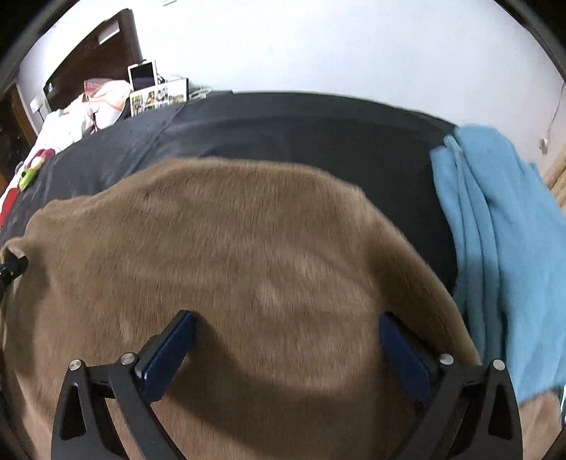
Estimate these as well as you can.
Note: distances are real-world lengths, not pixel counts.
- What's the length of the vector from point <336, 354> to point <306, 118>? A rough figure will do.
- About 227 millimetres.
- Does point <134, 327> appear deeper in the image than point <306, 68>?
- Nope.
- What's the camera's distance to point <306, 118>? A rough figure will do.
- About 210 millimetres.
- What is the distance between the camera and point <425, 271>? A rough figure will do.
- About 86 millimetres.
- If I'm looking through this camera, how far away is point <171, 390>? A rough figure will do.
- About 86 millimetres.
